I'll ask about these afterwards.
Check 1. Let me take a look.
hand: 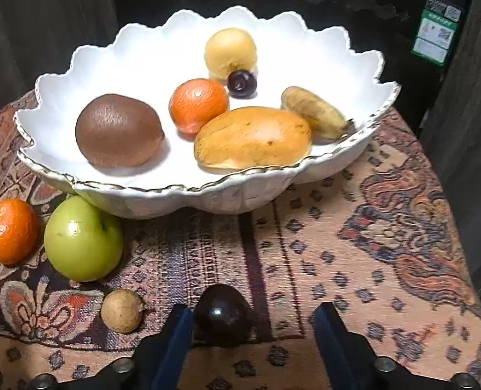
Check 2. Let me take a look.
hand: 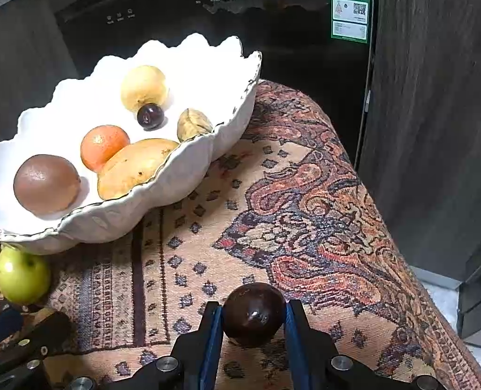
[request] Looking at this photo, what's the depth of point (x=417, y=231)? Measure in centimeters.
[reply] It's 47 centimeters away.
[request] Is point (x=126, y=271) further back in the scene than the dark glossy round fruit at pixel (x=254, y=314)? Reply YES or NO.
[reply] YES
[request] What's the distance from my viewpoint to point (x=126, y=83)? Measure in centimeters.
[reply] Around 27 centimeters.
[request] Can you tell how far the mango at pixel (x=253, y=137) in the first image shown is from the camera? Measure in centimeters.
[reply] About 17 centimeters.
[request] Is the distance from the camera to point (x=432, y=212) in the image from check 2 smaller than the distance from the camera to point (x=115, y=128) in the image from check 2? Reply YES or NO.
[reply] NO
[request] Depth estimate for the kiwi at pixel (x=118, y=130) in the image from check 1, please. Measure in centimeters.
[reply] Estimated at 17 centimeters.
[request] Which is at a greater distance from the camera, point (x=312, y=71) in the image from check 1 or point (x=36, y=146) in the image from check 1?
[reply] Probably point (x=312, y=71) in the image from check 1.
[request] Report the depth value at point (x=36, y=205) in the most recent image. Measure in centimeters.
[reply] About 20 centimeters from the camera.
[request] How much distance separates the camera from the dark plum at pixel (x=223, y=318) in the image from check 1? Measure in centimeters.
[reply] It's about 12 centimeters away.
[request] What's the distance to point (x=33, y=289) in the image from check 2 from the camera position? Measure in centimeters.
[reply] It's roughly 16 centimeters from the lens.
